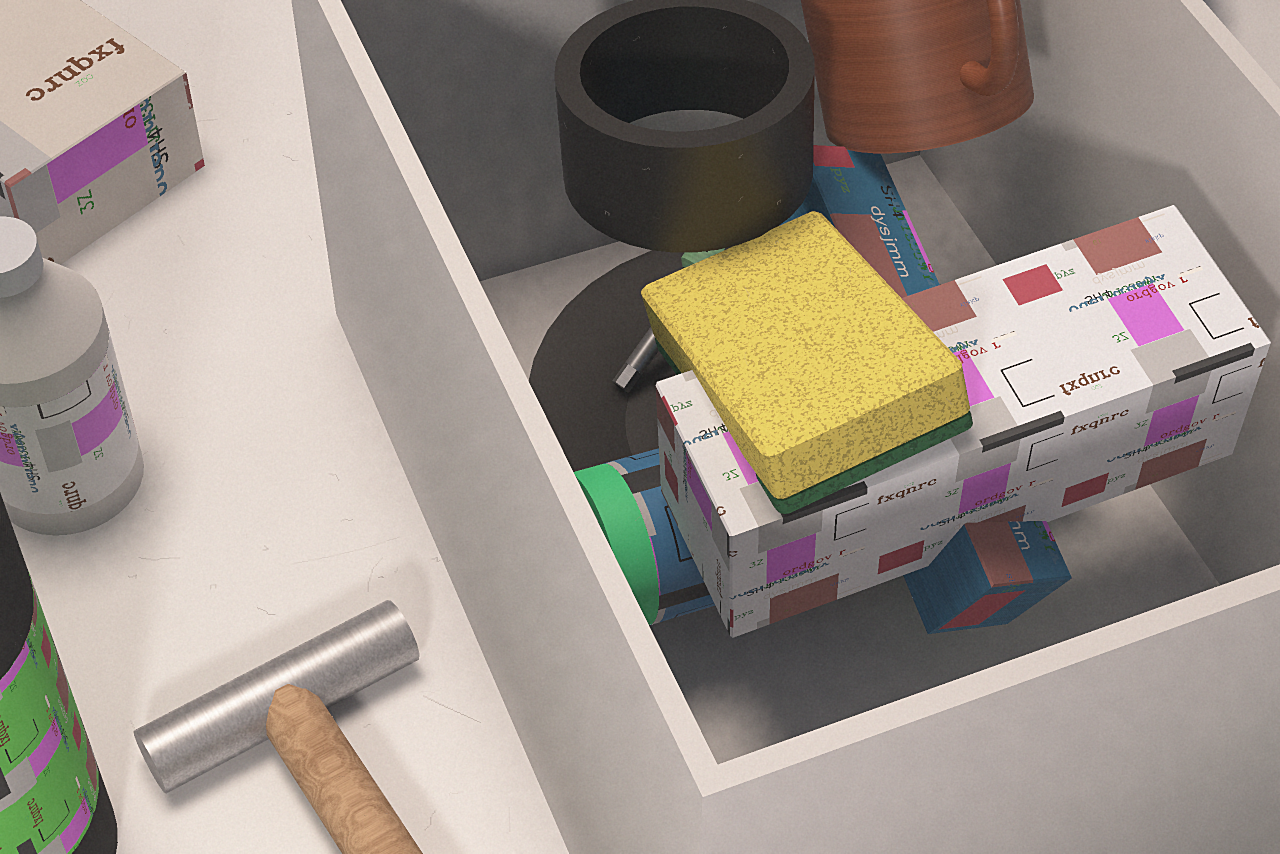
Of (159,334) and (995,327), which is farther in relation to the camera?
(159,334)

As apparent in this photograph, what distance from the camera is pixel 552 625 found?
2.343ft

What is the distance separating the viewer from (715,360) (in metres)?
0.744

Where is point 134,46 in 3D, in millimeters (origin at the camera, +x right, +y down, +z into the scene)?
(-234, -176, 1007)

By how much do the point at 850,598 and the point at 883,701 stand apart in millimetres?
50

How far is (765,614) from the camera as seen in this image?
771 mm

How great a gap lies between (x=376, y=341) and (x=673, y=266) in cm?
15.5

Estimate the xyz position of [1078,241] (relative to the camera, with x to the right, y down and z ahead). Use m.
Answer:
(0.158, -0.067, 0.782)

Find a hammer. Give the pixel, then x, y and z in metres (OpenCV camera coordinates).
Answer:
(298, 727), at (-0.129, 0.113, 0.820)

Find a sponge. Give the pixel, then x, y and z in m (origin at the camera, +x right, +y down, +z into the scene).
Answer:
[808,360], at (0.057, -0.022, 0.732)

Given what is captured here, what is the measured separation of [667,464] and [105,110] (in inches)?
14.02

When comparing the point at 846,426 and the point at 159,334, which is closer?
the point at 846,426

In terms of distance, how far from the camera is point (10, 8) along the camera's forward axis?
40.26 inches

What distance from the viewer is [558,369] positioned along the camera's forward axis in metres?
0.942

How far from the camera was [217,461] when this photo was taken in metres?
0.932

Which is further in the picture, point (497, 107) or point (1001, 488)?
point (497, 107)

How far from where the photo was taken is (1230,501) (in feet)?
2.841

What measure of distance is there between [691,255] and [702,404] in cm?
20.4

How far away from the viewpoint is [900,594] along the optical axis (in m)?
0.889
